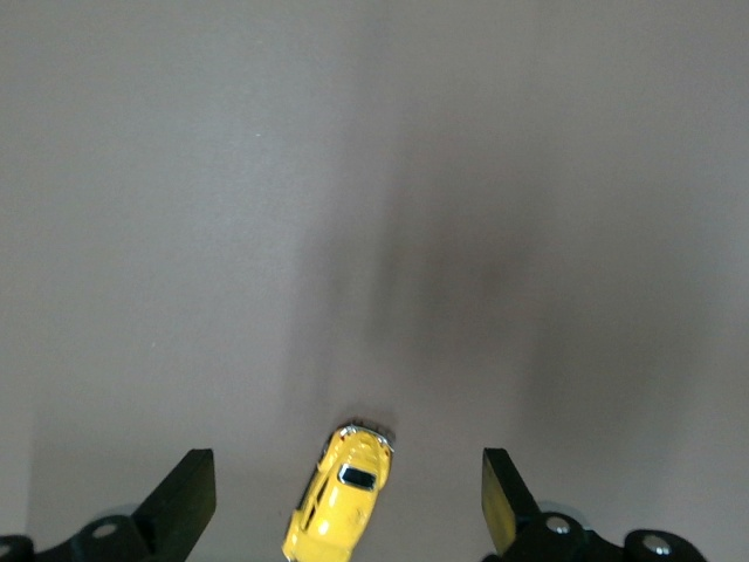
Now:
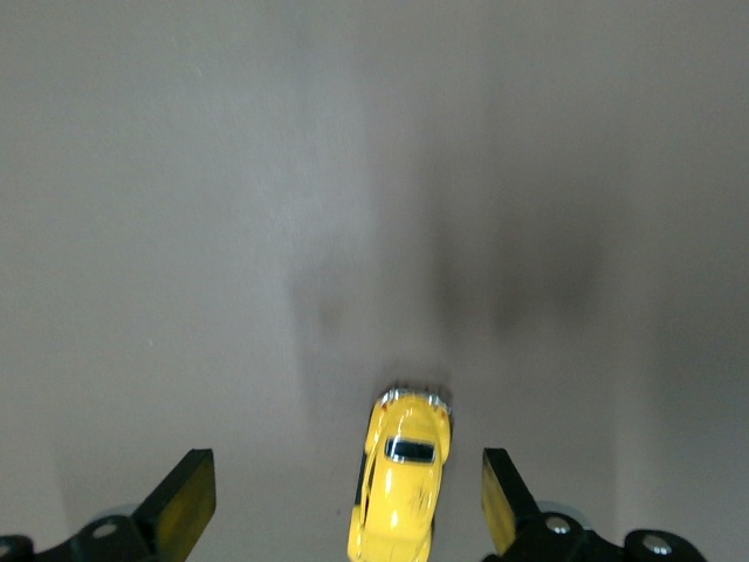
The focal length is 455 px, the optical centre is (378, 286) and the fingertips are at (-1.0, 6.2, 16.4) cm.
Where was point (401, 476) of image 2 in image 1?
[345, 495]
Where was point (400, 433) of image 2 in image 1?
[351, 461]
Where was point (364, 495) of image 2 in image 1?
[310, 505]
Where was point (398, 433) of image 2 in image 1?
[349, 461]
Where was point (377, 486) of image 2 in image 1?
[324, 500]
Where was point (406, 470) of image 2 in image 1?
[350, 491]
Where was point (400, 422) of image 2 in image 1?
[353, 452]
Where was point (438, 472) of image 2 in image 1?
[374, 497]
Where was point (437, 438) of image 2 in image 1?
[378, 470]
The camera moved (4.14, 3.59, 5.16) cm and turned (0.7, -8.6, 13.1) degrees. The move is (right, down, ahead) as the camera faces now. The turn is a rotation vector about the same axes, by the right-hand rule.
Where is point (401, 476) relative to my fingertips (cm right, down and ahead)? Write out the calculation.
Match in image 1: (345, 495)
Lens distortion: small
Corrected for the turn = (345, 495) rotated by (-0.7, 8.6, -13.1) degrees = (462, 498)
Parallax in x = 462 - 401 = 61 px
Pixels from centre = 462 - 378 = 84 px
Depth = (focal length * move right - pixels from centre * move ahead) / parallax = (455 * 4.14 - 84 * 5.16) / 61 = (1883.7 - 433.44) / 61 = 1450.26 / 61 = 23.8 cm
Right of the camera = (x - centre x) * depth / focal length = (401 - 378) * 23.8 / 455 = 1.2 cm
Down from the camera = (y - centre y) * depth / focal length = (476 - 286) * 23.8 / 455 = 9.9 cm
Offset = (right, down, depth) - fingertips = (1.2, 9.9, 23.8) - (-1.0, 6.2, 16.4) = (2.2, 3.7, 7.4) cm
Between the fingers? no
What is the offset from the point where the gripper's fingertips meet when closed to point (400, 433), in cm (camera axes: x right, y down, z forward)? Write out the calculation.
Match in image 1: (351, 461)
Lens distortion: small
Corrected for the turn = (351, 461) rotated by (-0.7, 8.6, -13.1) degrees = (461, 463)
Parallax in x = 461 - 400 = 61 px
Pixels from centre = 461 - 378 = 83 px
Depth = (focal length * move right - pixels from centre * move ahead) / parallax = (455 * 4.14 - 83 * 5.16) / 61 = (1883.7 - 428.28) / 61 = 1455.42 / 61 = 23.9 cm
Right of the camera = (x - centre x) * depth / focal length = (400 - 378) * 23.9 / 455 = 1.2 cm
Down from the camera = (y - centre y) * depth / focal length = (433 - 286) * 23.9 / 455 = 7.7 cm
Offset = (right, down, depth) - fingertips = (1.2, 7.7, 23.9) - (-1.0, 6.2, 16.4) = (2.2, 1.5, 7.5) cm
Between the fingers? no
